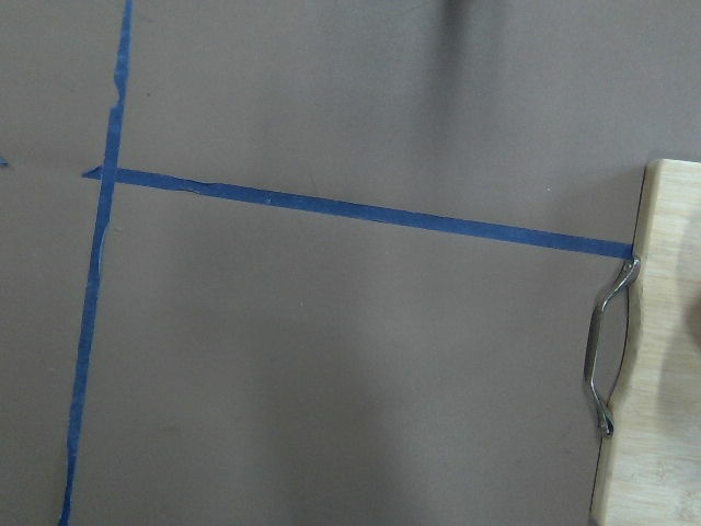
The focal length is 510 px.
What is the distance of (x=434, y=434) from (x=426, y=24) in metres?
0.273

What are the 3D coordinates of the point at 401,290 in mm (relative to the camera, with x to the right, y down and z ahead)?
(33, 20, 341)

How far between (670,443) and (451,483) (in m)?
0.141

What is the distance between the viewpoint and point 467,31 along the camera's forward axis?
331mm

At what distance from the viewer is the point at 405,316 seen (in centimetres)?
34.2

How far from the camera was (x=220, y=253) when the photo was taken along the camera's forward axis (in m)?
0.348

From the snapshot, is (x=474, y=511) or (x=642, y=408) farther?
(x=474, y=511)

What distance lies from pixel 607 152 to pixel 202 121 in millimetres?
269

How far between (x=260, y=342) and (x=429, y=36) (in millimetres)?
234

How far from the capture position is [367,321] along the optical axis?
1.127 ft

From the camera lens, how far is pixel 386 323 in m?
0.343

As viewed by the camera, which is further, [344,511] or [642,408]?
[344,511]

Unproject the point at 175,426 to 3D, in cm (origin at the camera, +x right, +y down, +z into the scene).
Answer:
(-12.3, 11.6, 35.5)

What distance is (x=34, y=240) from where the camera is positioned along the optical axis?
356 millimetres

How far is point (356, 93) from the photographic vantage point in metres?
0.337

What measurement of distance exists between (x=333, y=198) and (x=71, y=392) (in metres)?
0.231

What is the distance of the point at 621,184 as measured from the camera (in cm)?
32.9

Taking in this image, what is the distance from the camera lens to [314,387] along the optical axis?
1.140 feet

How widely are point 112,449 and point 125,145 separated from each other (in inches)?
8.44

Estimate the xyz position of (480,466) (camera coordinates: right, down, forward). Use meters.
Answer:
(0.087, 0.139, 0.343)
